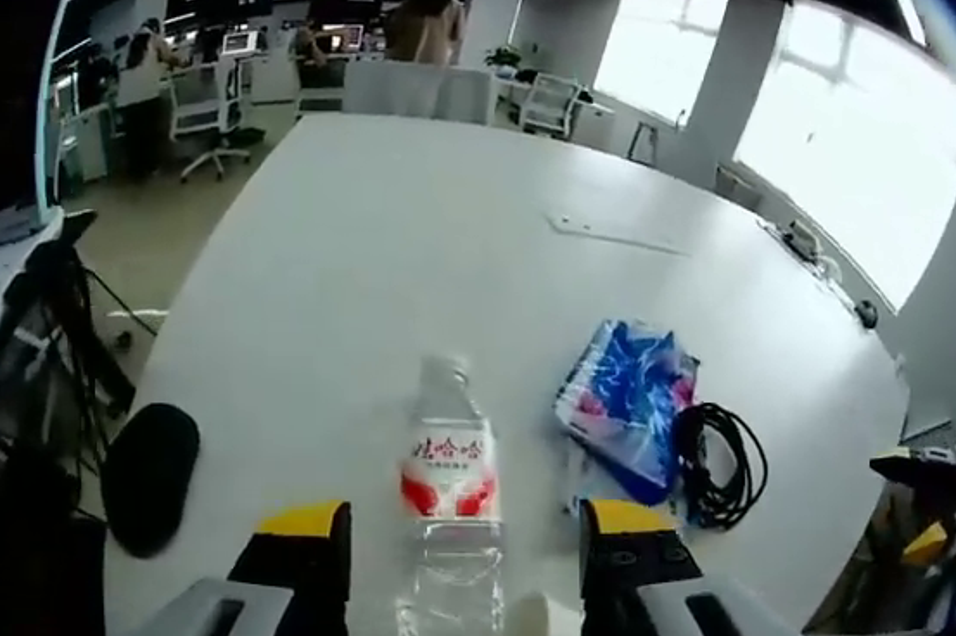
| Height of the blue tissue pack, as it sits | 5.3 centimeters |
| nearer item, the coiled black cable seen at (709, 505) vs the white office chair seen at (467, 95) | the coiled black cable |
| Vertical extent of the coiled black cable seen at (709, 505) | 2.6 centimeters |
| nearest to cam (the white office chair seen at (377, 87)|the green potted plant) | the white office chair |
